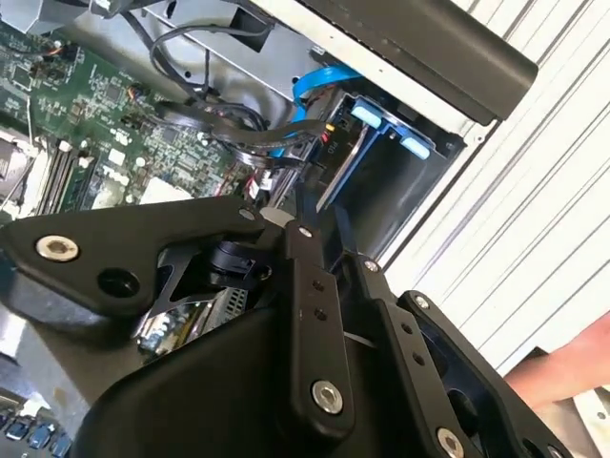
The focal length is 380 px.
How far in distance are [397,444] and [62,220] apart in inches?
3.07

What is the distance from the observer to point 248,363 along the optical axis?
0.240ft

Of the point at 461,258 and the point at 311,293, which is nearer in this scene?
the point at 311,293

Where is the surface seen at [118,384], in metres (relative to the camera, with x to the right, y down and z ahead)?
(-0.029, 0.025, 0.059)

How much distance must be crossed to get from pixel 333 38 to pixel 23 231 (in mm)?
155

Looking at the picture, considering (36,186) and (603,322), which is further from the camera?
(603,322)

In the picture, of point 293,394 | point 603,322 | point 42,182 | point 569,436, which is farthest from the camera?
point 569,436

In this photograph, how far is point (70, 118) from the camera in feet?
1.147

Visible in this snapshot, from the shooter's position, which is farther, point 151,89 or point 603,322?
point 603,322

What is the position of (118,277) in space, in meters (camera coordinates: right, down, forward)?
(-0.036, 0.010, 0.073)

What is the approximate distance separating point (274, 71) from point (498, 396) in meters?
0.228

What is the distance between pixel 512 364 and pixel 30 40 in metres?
0.591

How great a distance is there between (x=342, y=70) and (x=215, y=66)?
191mm

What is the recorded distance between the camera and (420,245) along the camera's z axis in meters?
0.388

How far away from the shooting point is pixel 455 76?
0.589ft

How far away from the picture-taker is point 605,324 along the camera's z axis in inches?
20.54

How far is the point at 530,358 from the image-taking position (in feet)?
1.807

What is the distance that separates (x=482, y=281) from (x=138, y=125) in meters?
0.378

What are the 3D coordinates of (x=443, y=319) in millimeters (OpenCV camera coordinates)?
(43, 28, 115)

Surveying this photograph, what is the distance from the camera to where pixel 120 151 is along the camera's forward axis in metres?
0.358

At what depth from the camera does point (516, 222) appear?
0.370 m

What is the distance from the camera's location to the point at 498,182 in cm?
35.7

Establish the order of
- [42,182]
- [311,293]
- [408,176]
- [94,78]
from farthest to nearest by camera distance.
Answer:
1. [42,182]
2. [94,78]
3. [408,176]
4. [311,293]
